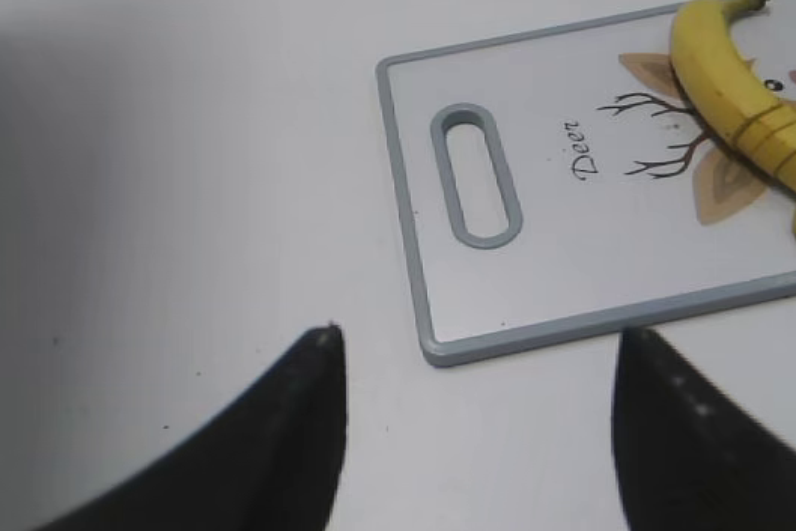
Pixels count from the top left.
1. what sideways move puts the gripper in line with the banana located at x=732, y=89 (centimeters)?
14.2 to the right
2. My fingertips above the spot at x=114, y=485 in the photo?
yes
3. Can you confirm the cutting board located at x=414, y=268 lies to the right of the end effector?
no
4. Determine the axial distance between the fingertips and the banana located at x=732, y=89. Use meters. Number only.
0.301
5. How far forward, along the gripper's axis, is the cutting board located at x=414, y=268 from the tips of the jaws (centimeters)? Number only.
24.9
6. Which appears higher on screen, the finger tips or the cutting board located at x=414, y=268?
the cutting board located at x=414, y=268
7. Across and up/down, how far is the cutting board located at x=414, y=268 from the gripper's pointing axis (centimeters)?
3.1 to the left, then 10.6 down
